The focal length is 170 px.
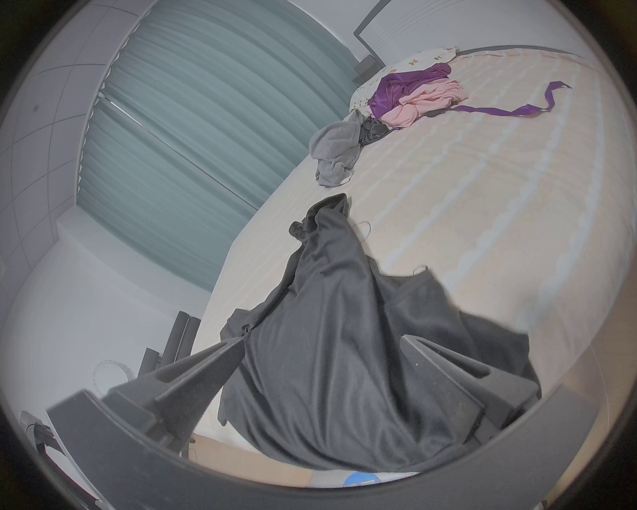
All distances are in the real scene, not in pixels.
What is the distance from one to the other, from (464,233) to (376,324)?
137 millimetres

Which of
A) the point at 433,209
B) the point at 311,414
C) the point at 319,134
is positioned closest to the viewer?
the point at 311,414

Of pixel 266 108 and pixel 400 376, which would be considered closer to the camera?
pixel 400 376

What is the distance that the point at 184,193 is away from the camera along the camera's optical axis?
1453 mm

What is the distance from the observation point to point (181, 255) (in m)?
1.89

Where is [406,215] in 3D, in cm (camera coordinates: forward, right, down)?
(22.4, 12.6, -5.6)

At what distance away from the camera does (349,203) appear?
353mm

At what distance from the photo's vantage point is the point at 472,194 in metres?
0.16

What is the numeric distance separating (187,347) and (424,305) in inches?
101.96

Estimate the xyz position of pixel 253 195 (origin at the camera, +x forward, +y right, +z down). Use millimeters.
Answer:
(1618, -651, -600)

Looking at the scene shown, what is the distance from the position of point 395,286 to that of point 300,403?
0.19 m

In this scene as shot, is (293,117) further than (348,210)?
Yes

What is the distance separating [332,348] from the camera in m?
0.19

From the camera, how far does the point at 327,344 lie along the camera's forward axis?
0.20m

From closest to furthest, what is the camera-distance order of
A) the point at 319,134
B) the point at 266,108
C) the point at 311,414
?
the point at 311,414, the point at 319,134, the point at 266,108

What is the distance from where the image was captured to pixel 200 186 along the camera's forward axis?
4.762 ft

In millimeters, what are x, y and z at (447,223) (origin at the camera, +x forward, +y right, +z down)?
(171, 152, -37)

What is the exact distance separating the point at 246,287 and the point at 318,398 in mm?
463

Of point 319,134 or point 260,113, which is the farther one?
point 260,113

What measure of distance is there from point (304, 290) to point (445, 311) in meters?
0.22

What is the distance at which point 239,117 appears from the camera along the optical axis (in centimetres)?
115.1

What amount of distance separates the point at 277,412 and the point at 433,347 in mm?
240

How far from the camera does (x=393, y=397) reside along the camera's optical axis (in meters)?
0.11
